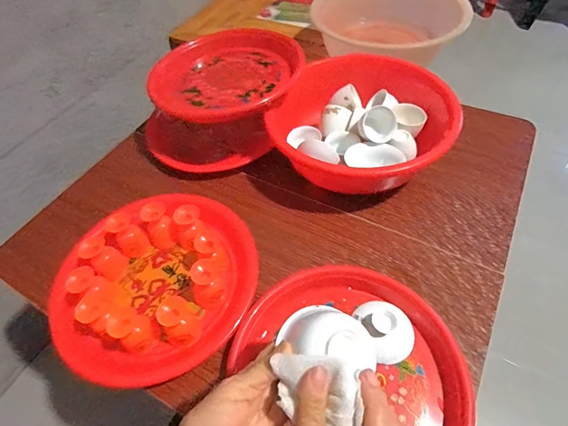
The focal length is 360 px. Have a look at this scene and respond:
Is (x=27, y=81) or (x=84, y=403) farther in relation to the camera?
(x=84, y=403)

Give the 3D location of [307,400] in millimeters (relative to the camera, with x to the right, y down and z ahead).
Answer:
(16, 125, 249)

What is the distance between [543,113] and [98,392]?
263.0 centimetres

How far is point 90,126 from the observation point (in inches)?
34.98

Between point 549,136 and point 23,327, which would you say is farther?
point 549,136

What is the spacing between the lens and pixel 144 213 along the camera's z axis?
0.485 metres

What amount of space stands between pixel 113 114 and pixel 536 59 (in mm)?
2064

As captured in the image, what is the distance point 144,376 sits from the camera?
40.9 cm

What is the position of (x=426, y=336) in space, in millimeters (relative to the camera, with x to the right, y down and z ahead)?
(160, 139, 420)

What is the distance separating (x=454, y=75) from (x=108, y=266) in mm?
2209

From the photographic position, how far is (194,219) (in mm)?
485

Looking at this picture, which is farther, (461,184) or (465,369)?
(461,184)

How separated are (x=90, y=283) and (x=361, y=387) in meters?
0.352

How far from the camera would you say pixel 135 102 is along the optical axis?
99.8 centimetres

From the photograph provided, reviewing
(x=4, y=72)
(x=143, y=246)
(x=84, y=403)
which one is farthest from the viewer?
(x=84, y=403)

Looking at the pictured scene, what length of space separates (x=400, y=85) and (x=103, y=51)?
0.701m

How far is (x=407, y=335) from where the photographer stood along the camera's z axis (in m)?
0.422

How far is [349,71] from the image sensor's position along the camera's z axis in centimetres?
62.6

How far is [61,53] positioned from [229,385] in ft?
2.684

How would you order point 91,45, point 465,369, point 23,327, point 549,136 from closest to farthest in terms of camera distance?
point 465,369 < point 91,45 < point 23,327 < point 549,136

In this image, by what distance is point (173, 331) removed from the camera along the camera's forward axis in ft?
1.369

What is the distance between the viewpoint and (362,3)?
86.6 cm

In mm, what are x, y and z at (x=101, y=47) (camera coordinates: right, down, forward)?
(-440, -399, 847)
